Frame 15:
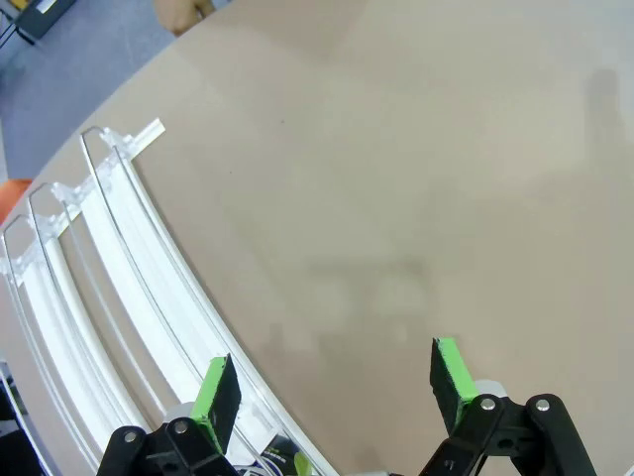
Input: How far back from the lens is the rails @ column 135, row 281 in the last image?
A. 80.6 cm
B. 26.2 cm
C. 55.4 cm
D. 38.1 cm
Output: B
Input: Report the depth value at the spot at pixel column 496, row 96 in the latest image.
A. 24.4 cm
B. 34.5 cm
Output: A
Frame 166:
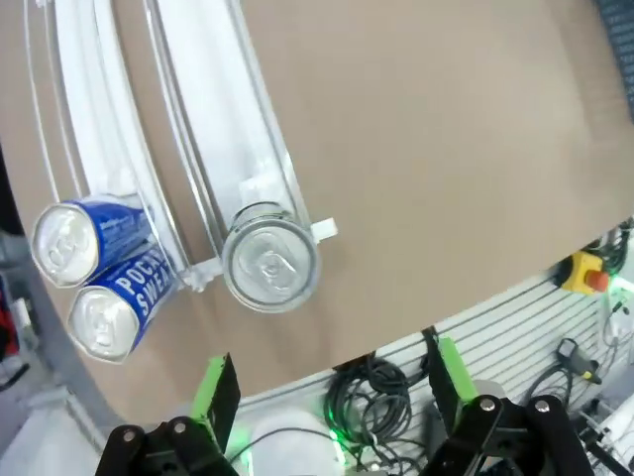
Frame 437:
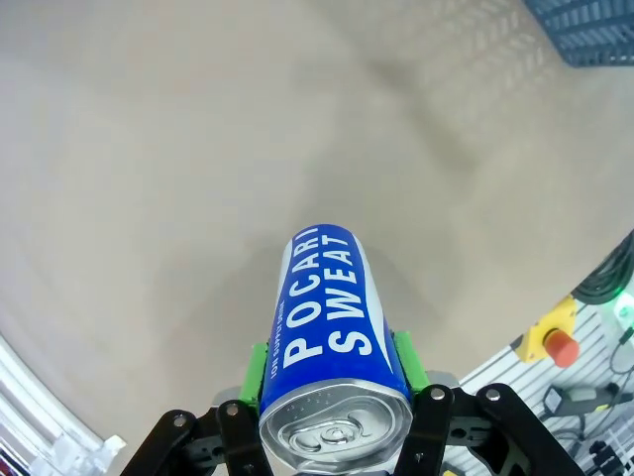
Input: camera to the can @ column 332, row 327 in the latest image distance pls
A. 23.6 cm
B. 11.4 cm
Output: B
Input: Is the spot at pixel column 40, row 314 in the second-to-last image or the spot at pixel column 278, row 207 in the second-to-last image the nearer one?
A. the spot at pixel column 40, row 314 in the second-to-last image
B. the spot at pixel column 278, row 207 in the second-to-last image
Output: B
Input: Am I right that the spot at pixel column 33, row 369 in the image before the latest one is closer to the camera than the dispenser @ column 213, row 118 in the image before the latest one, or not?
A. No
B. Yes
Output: A
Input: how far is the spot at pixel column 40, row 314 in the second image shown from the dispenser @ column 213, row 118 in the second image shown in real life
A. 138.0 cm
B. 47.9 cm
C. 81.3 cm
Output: A
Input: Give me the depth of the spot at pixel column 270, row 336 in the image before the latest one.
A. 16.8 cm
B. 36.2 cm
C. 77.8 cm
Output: B
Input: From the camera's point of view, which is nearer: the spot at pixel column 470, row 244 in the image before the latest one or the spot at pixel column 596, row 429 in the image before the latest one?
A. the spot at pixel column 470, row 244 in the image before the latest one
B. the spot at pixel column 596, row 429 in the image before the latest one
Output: A
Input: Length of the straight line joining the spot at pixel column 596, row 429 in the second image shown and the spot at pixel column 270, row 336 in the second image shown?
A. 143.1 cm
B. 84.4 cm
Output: B
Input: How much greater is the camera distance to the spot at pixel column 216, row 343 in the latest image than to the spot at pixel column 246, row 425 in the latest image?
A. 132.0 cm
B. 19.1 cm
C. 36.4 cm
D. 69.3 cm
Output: B
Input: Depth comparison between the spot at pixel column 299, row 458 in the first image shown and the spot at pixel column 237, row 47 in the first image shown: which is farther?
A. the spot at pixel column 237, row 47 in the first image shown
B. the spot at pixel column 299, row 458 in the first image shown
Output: A
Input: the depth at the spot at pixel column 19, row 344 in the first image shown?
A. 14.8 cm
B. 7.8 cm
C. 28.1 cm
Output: C
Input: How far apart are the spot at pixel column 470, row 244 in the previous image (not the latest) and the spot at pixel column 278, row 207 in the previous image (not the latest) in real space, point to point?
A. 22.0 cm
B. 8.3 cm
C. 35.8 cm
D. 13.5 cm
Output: A
